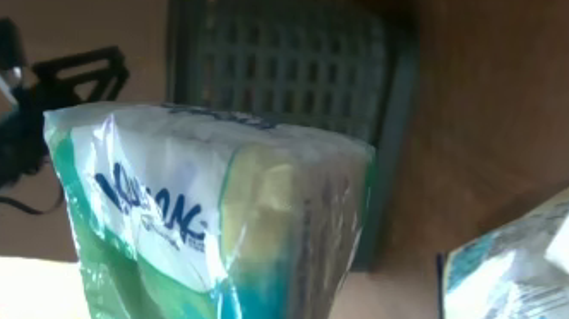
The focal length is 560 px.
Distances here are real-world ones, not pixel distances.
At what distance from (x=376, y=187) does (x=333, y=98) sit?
13.5cm

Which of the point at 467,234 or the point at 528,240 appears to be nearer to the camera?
the point at 528,240

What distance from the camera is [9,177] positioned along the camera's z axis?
0.516m

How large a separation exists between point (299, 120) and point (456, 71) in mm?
178

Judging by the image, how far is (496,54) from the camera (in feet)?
1.591

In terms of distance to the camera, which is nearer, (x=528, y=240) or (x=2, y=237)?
(x=528, y=240)

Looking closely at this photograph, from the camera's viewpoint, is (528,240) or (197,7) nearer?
(528,240)

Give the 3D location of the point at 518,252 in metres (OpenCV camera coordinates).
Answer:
(0.142, 0.057, 0.342)

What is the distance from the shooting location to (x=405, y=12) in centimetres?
71.3

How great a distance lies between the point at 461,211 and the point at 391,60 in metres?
0.215

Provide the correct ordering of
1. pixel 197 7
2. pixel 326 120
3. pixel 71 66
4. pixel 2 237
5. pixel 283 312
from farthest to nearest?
1. pixel 2 237
2. pixel 326 120
3. pixel 197 7
4. pixel 71 66
5. pixel 283 312

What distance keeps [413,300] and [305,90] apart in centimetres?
26.0

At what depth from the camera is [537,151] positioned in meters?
0.415

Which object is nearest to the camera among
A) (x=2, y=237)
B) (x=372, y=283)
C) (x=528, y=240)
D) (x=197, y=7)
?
(x=528, y=240)

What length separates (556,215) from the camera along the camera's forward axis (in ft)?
1.088

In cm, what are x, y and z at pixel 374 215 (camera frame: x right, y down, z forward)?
(11.6, 7.3, 72.6)

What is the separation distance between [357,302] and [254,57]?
1.303ft

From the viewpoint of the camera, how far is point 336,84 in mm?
642

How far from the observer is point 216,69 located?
0.599 meters

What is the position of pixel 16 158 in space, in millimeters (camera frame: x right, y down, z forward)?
(-255, -1, 514)

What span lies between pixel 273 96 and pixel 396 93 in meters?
0.148

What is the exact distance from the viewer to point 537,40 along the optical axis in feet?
1.406

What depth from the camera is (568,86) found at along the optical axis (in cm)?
38.9
